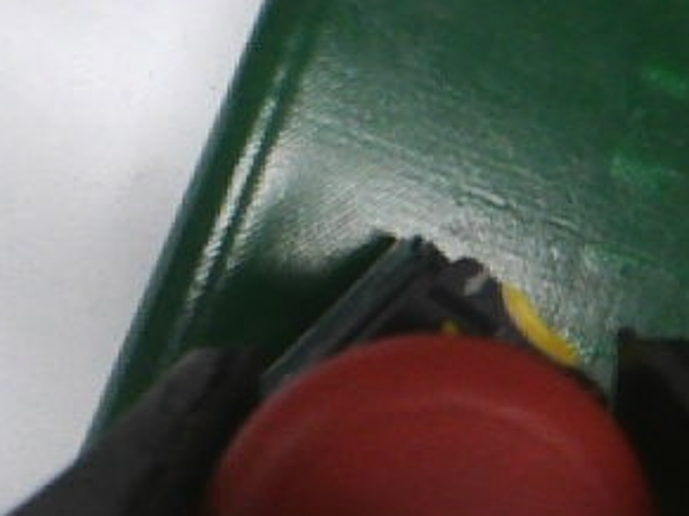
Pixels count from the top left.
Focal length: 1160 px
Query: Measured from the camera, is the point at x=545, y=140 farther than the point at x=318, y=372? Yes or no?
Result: Yes
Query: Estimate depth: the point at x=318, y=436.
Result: 9.7 cm
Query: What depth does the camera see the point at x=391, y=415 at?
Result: 9.6 cm
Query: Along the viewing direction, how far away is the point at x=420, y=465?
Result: 9.5 cm
